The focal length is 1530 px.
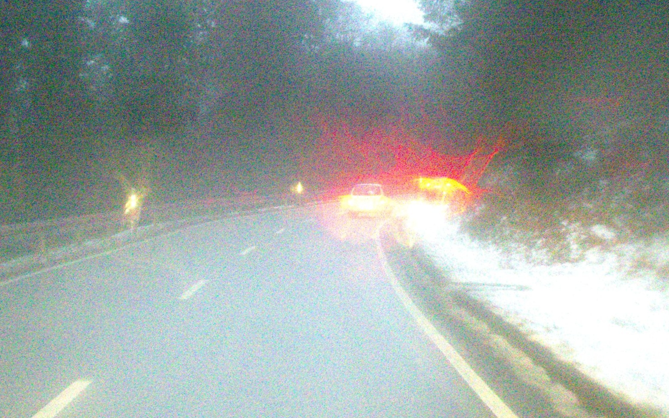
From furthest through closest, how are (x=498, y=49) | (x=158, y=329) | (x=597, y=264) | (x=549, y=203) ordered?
(x=498, y=49) > (x=549, y=203) > (x=597, y=264) > (x=158, y=329)

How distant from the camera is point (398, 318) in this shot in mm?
17557

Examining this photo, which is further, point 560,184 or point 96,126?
point 96,126

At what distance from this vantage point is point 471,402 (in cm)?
1073

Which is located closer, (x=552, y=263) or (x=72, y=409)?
(x=72, y=409)

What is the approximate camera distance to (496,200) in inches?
2004

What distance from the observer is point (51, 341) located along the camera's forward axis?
1450 centimetres

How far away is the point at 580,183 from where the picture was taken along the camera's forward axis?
29072 mm

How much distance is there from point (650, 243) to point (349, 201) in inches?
1526

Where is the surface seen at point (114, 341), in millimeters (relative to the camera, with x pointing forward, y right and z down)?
(14551, -2094, 1251)

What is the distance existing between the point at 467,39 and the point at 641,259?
32080mm

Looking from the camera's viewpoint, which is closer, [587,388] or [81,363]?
[587,388]

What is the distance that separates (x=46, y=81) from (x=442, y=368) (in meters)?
43.7

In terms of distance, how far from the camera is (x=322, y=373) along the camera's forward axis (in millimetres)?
12677

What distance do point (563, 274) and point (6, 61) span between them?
34.9m

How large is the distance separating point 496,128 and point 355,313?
148 feet

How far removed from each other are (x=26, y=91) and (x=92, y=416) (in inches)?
1810

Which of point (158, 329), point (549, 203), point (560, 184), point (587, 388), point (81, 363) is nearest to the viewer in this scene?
point (587, 388)

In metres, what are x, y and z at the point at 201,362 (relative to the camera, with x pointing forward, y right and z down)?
(13.46, -1.17, 1.34)

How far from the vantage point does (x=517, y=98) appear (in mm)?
53975

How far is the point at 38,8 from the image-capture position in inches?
2329

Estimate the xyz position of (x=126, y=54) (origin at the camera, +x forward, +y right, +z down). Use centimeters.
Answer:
(5789, -790, -585)

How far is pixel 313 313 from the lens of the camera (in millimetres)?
18494
